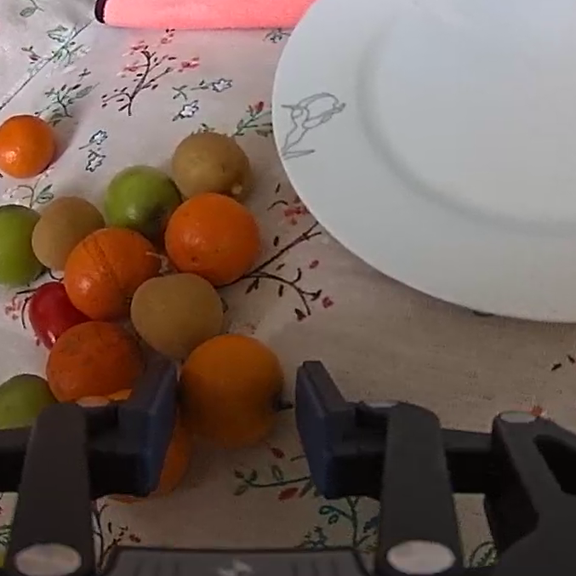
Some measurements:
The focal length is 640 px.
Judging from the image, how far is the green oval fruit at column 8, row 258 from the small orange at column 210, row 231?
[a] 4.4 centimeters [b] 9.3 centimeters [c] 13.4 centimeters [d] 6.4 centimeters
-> [b]
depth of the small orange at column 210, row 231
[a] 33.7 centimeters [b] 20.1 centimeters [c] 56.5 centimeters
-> [b]
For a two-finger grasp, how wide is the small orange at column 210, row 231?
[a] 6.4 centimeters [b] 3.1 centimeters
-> [b]
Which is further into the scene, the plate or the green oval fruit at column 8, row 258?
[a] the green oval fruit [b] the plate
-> [a]
